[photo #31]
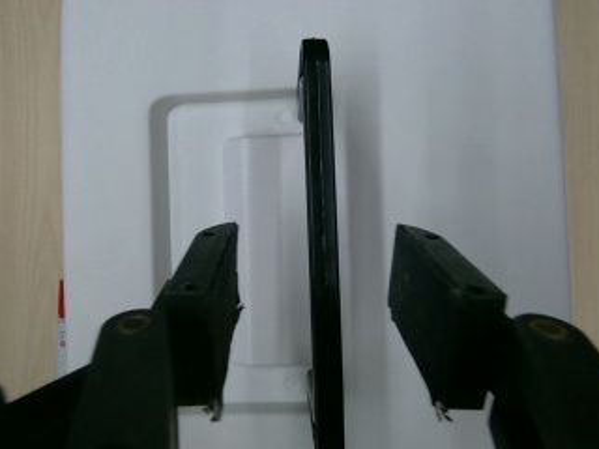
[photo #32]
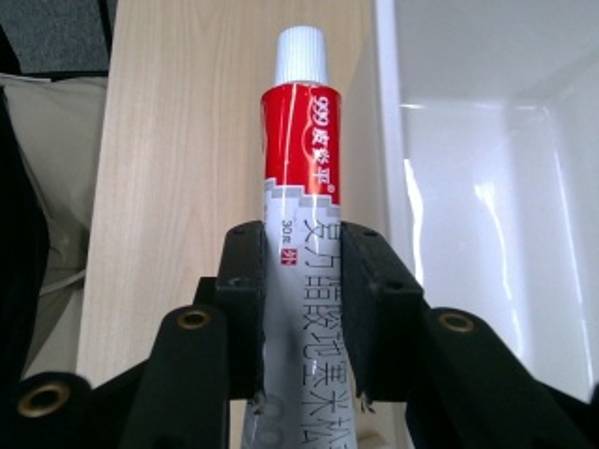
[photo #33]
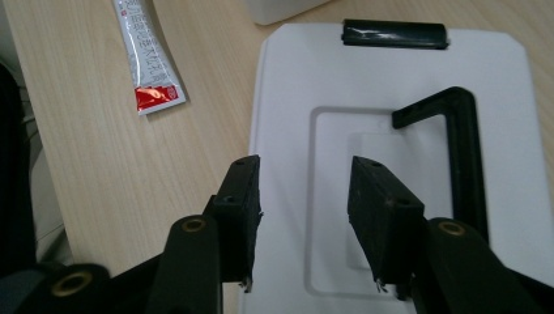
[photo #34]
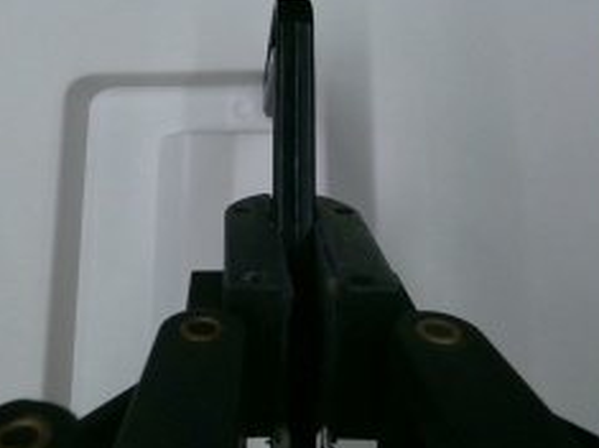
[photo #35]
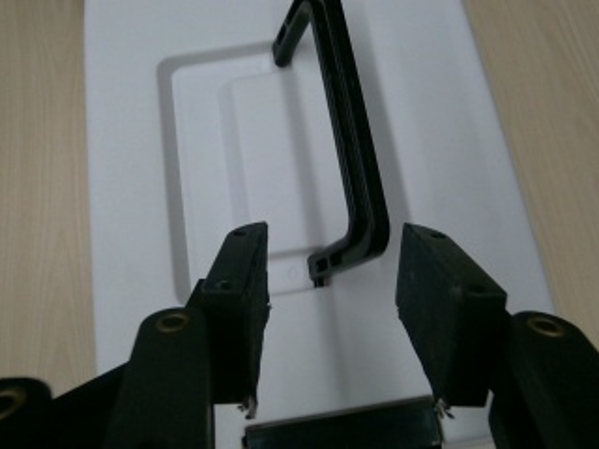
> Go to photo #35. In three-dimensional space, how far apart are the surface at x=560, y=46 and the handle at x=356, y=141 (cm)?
~34.1 cm
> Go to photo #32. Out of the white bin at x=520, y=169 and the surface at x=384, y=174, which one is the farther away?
The white bin at x=520, y=169 sits farther back.
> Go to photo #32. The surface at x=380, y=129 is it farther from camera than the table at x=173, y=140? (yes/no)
No.
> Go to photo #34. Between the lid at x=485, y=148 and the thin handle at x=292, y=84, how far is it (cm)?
I'd say 5.3 cm.
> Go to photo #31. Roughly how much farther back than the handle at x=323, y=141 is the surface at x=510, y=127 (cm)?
3.6 cm.
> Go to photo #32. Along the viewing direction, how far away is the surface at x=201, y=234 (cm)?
Roughly 27.2 cm from the viewpoint.
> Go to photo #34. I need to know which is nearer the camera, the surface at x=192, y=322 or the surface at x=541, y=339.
Looks like the surface at x=192, y=322.
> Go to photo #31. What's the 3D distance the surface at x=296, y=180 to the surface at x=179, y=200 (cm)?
They're about 4.2 cm apart.
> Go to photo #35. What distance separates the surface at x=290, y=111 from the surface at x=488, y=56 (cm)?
About 25.3 cm apart.
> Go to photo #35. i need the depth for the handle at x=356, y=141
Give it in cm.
About 10.8 cm from the camera.
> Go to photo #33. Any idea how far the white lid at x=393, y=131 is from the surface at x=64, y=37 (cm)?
roughly 25.8 cm
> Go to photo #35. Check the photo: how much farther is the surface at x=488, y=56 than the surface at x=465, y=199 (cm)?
Depth difference is 18.1 cm.
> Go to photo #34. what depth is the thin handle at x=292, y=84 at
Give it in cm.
About 9.3 cm.
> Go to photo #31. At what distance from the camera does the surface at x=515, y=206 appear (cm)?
About 12.5 cm from the camera.
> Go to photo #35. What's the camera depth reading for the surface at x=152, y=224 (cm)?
Maybe 16.1 cm.
